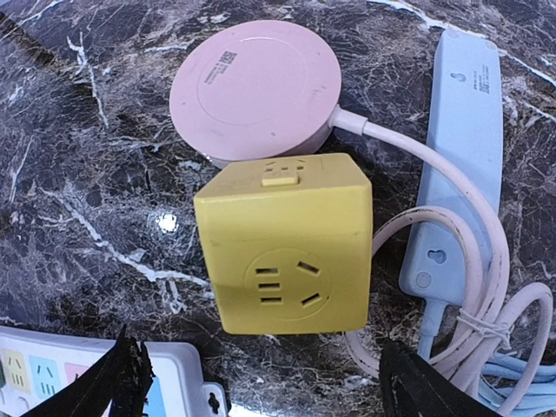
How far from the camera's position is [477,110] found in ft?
0.444

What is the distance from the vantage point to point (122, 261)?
0.180 meters

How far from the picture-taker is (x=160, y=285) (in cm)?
17.3

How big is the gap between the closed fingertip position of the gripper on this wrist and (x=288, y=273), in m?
0.032

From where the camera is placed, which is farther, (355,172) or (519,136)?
(519,136)

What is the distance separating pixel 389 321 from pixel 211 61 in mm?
185

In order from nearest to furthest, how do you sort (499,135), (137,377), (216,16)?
(137,377)
(499,135)
(216,16)

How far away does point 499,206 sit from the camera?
0.150 meters

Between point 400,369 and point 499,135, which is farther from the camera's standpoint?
point 499,135

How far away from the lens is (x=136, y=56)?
215 mm

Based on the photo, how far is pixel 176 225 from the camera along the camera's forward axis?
17.9cm

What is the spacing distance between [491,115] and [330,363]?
0.557 feet

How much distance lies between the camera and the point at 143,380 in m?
0.080

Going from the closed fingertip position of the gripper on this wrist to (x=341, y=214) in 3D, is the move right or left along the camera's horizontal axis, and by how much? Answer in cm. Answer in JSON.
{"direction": "right", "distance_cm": 2.1}

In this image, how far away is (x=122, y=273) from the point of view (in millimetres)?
179

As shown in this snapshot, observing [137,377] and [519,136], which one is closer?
[137,377]

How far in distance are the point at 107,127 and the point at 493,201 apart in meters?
0.263

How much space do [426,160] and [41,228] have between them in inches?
11.04

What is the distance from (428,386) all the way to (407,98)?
0.170m

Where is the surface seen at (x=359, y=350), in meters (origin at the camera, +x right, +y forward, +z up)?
(0.050, 0.149, -0.079)

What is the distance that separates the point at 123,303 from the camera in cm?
17.5

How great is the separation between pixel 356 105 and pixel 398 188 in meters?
0.059

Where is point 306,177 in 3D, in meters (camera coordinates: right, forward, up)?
(0.012, 0.097, 0.010)

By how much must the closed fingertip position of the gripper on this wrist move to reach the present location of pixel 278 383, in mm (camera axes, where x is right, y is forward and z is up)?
(5, 58, -49)

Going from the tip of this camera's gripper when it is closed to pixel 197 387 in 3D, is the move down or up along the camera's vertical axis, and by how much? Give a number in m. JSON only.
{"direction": "down", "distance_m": 0.047}

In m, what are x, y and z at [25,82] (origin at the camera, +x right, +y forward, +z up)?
(-0.285, 0.244, 0.147)

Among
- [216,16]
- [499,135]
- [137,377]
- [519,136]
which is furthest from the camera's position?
[216,16]
